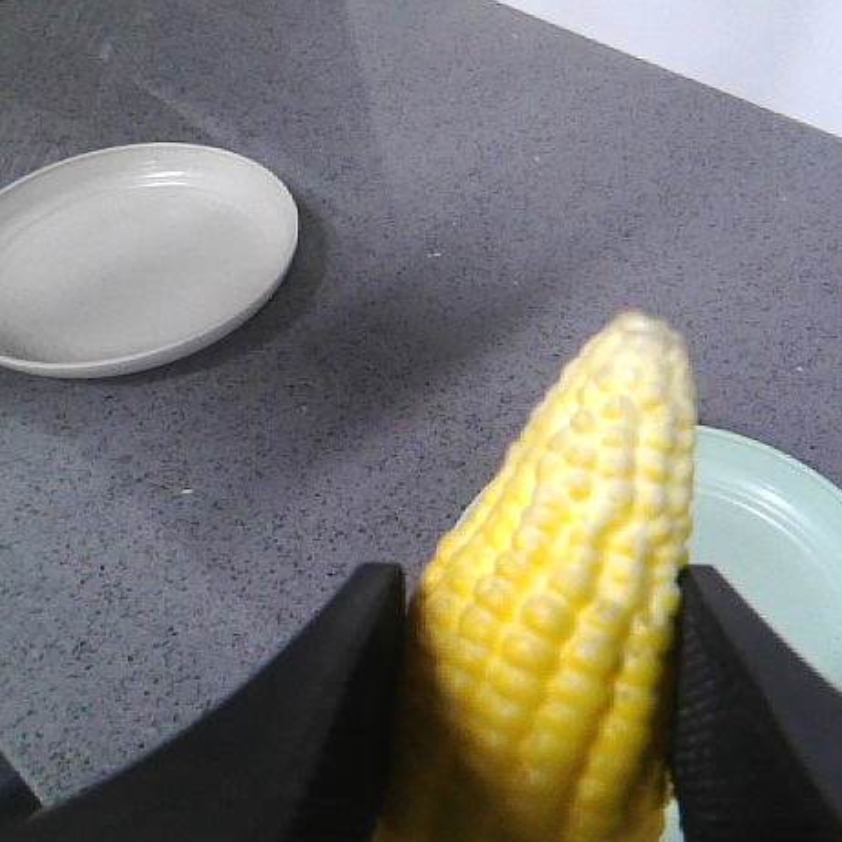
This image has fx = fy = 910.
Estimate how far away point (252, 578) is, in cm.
39.2
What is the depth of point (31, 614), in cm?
38.2
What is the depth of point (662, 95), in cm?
65.9
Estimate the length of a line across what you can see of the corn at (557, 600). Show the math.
True span: about 3.1 cm
Opposite edges: (422, 578), (673, 619)
Apparent span = sqrt((673 - 422)^2 + (619 - 578)^2) = 254 px
